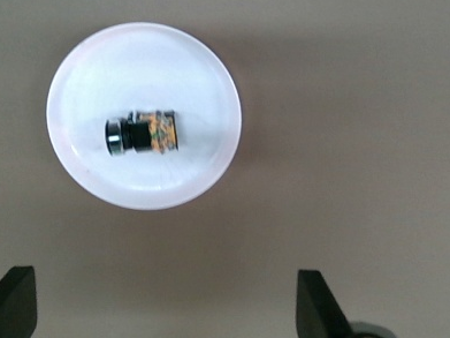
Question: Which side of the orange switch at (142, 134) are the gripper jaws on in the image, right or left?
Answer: right

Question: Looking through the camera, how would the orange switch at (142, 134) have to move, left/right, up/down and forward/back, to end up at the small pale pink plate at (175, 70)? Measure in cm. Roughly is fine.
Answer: 3 to the right; 6 up; 1 forward

